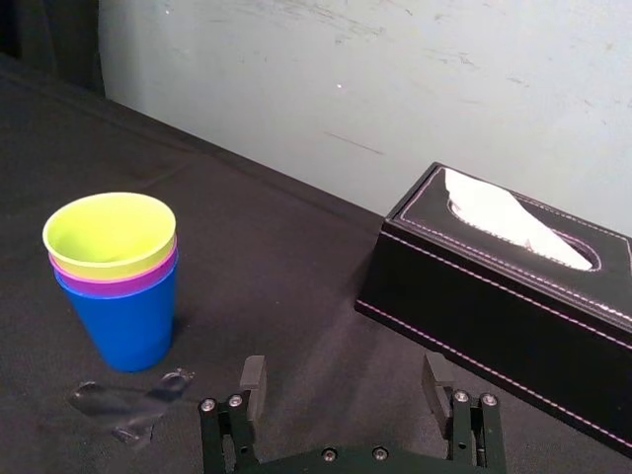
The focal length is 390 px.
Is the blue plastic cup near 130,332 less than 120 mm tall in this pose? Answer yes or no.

Yes

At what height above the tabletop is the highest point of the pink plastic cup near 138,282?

Its top is 89 mm up.

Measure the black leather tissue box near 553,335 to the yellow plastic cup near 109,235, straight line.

About 284 mm apart.

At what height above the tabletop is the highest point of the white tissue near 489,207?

It reaches 113 mm.

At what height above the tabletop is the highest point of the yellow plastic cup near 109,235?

It reaches 107 mm.

